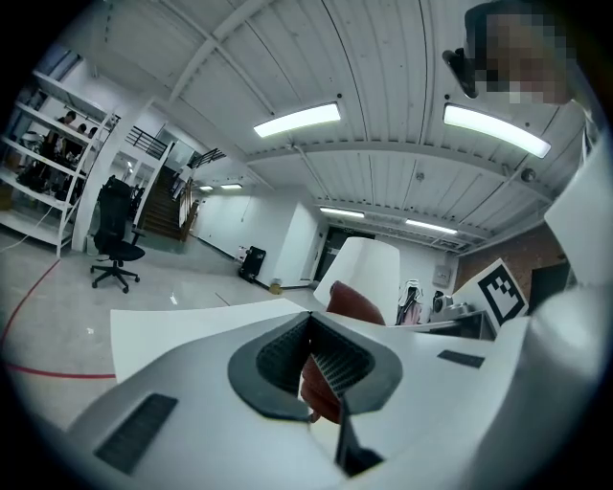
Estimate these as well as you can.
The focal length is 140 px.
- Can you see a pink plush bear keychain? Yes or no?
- no
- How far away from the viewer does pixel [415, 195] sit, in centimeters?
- 240 cm
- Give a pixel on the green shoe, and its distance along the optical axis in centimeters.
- No green shoe in view, so I can't say.
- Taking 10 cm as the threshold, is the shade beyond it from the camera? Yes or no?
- yes
